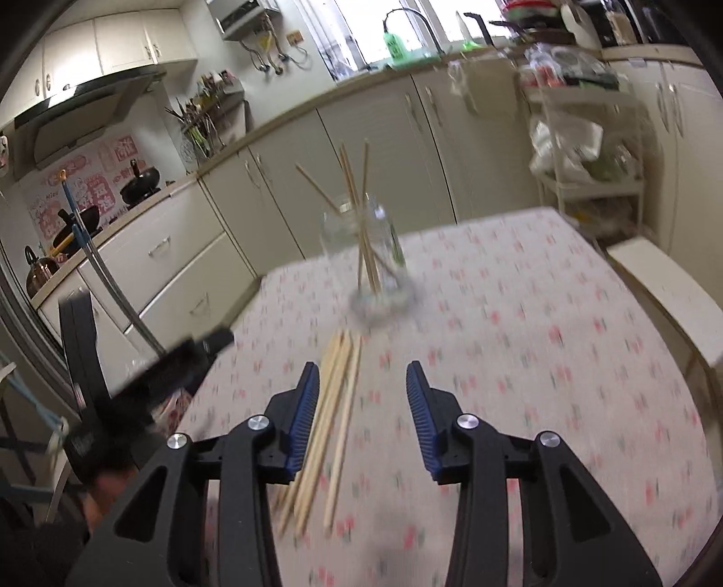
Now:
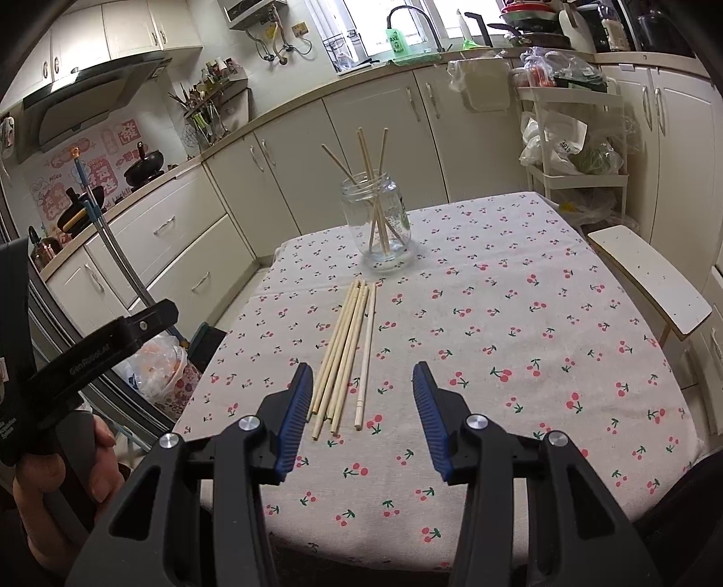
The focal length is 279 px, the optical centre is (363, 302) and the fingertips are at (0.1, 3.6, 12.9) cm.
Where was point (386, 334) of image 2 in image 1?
[369, 410]
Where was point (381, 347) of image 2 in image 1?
[361, 429]
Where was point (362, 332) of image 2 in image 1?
[339, 408]
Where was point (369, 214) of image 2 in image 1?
[355, 247]
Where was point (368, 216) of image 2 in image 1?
[353, 250]
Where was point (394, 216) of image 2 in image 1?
[385, 249]
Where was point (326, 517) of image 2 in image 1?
out of view
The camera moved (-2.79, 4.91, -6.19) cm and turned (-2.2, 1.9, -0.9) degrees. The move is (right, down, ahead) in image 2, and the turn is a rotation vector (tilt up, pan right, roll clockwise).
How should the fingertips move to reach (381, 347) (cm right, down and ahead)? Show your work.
In image 1: (361, 429)
Lens distortion: too large to triangulate
Estimated depth ≈ 27.2 cm
Right of the camera = (x − centre x) × depth ÷ focal length = (381 − 363) × 27.2 ÷ 279 = 1.8 cm
Down from the camera = (y − centre y) × depth ÷ focal length = (347 − 302) × 27.2 ÷ 279 = 4.4 cm
From the fingertips = (right, down, depth) − fingertips = (1.8, 4.4, 27.2) − (0.1, 3.6, 12.9) = (1.7, 0.8, 14.3) cm
If I closed now, would that point be between the fingertips? no
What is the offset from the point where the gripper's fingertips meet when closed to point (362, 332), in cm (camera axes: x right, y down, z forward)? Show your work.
In image 1: (339, 408)
Lens distortion: small
Corrected for the turn = (339, 408) rotated by (2.2, -1.9, 0.9) degrees = (328, 396)
Parallax in y = 396 − 332 = 64 px
Pixels from centre = 396 − 302 = 94 px
Depth = (focal length × move down − pixels from centre × move ahead) ÷ parallax = (279 × 4.91 − 94 × (-6.19)) ÷ 64 = (1369.89 − (-581.86)) ÷ 64 = 1951.75 ÷ 64 = 30.5 cm
Right of the camera = (x − centre x) × depth ÷ focal length = (362 − 363) × 30.5 ÷ 279 = -0.1 cm
Down from the camera = (y − centre y) × depth ÷ focal length = (332 − 302) × 30.5 ÷ 279 = 3.3 cm
From the fingertips = (right, down, depth) − fingertips = (-0.1, 3.3, 30.5) − (0.1, 3.6, 12.9) = (-0.2, -0.3, 17.6) cm
If I closed now, would that point be between the fingertips? no
